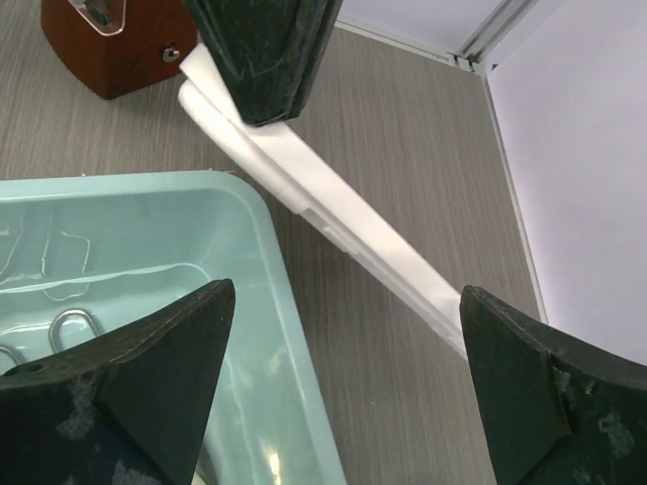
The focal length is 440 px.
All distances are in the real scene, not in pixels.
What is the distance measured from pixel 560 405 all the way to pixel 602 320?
46.8 cm

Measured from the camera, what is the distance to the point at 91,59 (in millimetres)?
370

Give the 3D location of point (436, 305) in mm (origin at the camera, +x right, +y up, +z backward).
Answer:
(41, -23, -158)

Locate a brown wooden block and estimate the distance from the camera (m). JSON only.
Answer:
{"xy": [112, 39], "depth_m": 0.354}

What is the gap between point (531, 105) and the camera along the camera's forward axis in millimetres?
589

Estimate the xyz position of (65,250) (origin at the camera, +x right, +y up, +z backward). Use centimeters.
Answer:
(-14.6, -0.4, -25.6)

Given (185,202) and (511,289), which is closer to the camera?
(185,202)

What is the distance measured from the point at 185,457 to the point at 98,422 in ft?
0.147

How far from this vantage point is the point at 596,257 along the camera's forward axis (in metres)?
0.473

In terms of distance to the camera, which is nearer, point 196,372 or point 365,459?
point 196,372

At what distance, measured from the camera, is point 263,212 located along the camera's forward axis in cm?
25.0

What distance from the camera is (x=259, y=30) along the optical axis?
10.6cm

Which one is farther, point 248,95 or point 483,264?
point 483,264

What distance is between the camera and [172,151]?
1.329 ft

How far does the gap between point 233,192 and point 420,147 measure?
346 millimetres

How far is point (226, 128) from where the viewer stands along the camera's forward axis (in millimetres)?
127

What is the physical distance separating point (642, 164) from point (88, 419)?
53.7 centimetres

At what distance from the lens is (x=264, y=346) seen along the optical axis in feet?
0.823
